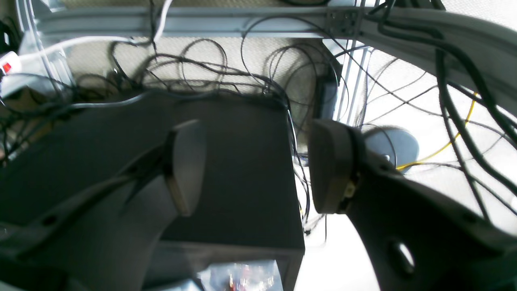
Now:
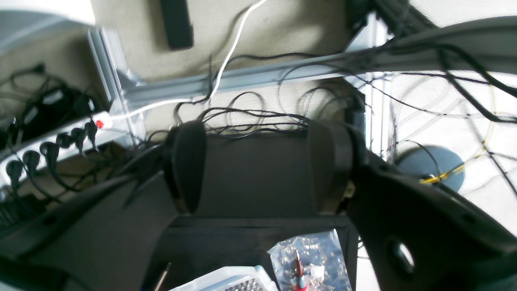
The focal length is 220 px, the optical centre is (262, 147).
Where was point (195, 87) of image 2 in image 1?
[133, 23]
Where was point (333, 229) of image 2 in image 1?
[273, 260]
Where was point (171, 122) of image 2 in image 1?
[105, 65]
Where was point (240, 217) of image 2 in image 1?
[162, 238]
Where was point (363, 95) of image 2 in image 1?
[339, 65]
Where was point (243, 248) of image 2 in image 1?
[169, 265]
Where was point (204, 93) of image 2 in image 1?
[146, 34]
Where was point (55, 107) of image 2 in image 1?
out of view
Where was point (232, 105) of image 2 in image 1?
[184, 53]
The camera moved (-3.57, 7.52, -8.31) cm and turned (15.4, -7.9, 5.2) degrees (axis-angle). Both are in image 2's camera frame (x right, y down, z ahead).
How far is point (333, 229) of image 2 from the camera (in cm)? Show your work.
Same point in image 1: (273, 260)
Lens distortion: small
With the camera's turn undone = (273, 260) rotated by (-15.4, 7.9, -5.2) degrees = (325, 350)
Parallax in y = 350 − 229 = 121 px
Pixels from centre = 350 − 147 = 203 px
Depth = (focal length × move down − pixels from centre × move ahead) / parallax = (220 × 7.52 − 203 × (-8.31)) / 121 = (1654.4 − (-1686.93)) / 121 = 3341.33 / 121 = 27.6 cm
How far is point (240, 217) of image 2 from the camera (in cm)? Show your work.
Same point in image 1: (162, 238)
Lens distortion: small
With the camera's turn undone = (162, 238) rotated by (-15.4, 7.9, -5.2) degrees = (196, 319)
Parallax in y = 319 − 217 = 102 px
Pixels from centre = 319 − 147 = 172 px
Depth = (focal length × move down − pixels from centre × move ahead) / parallax = (220 × 7.52 − 172 × (-8.31)) / 102 = (1654.4 − (-1429.32)) / 102 = 3083.72 / 102 = 30.2 cm
